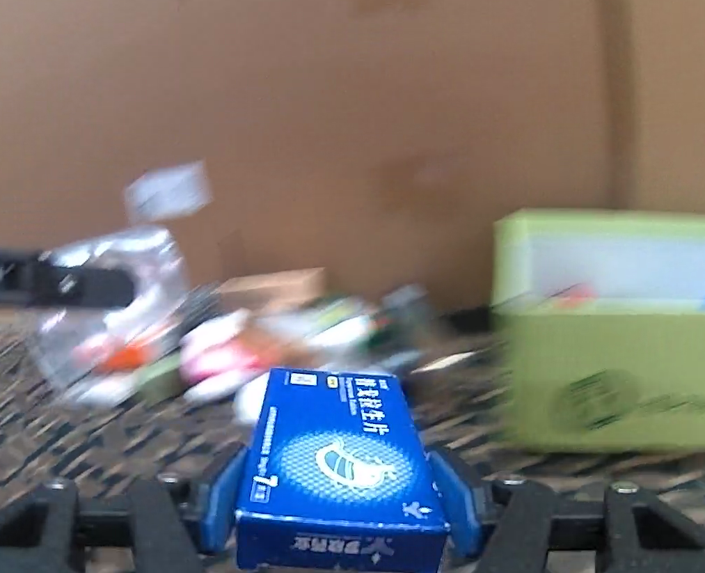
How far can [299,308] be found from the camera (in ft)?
1.406

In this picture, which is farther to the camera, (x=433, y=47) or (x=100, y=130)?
(x=100, y=130)

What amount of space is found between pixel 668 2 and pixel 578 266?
0.222 metres

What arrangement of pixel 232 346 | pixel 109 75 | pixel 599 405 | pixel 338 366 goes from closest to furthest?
pixel 599 405 < pixel 338 366 < pixel 232 346 < pixel 109 75

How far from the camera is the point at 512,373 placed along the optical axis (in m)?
0.256

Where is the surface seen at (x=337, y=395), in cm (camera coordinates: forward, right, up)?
(14.5, -0.4, -3.1)

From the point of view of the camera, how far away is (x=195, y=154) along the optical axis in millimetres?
445

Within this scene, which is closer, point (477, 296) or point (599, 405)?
point (599, 405)

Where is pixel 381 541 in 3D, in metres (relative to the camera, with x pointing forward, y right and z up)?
(0.096, 0.006, -0.051)

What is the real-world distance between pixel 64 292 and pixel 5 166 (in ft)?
1.642

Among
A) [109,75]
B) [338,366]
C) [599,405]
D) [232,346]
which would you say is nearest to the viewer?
[599,405]

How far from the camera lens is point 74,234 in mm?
516

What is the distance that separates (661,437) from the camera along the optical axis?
0.794 ft

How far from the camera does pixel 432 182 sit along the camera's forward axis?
40.3 cm

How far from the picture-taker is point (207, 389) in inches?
13.77

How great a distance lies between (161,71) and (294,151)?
0.493 ft

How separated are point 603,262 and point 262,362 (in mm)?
263

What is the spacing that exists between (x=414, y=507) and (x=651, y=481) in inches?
7.76

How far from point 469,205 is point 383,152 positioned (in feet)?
0.261

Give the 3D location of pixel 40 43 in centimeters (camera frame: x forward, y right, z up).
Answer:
(44.4, -33.3, 27.2)

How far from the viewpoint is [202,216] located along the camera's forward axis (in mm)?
465

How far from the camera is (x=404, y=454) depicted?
120 mm

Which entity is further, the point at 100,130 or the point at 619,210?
the point at 100,130
